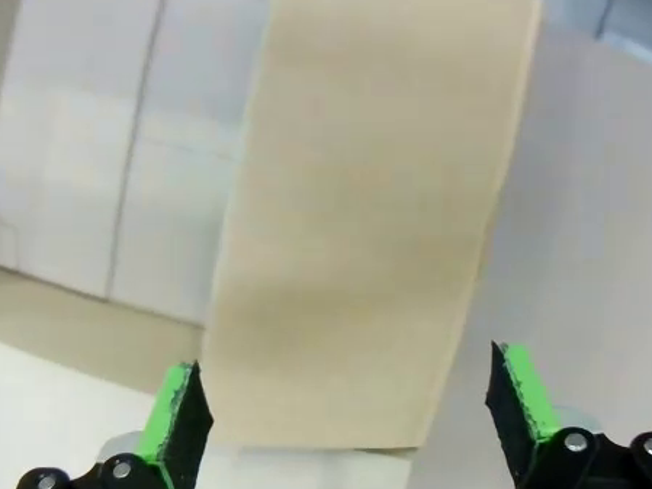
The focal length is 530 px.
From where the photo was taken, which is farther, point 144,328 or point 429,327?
point 144,328

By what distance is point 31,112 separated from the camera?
0.349 metres

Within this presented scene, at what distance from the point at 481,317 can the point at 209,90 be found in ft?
0.801

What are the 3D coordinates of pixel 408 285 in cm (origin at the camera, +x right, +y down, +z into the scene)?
(3.8, 1.9, 23.9)

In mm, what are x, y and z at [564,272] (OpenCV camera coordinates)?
(170, 20, 352)

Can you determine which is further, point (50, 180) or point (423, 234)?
point (50, 180)

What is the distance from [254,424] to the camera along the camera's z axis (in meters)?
0.240

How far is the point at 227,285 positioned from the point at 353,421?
97mm

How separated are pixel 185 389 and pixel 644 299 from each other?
1.170ft

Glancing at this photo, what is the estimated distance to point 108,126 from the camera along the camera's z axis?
0.349m

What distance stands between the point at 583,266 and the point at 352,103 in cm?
23.6

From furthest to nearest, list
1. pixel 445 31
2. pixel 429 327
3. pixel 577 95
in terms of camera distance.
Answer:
pixel 577 95, pixel 429 327, pixel 445 31

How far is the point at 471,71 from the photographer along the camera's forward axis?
216 mm

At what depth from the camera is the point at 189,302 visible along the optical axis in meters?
0.371

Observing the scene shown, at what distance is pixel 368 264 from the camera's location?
0.759 feet

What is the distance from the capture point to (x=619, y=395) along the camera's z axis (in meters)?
0.368

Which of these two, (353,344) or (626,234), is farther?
(626,234)

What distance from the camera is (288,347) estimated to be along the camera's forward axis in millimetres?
234

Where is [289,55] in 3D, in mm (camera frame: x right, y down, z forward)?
(-14, -73, 197)

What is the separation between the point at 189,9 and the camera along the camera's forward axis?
12.96 inches

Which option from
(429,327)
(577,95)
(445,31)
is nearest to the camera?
(445,31)

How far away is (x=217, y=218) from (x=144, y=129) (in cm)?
8.1

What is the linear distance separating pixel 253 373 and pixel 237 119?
0.181 meters
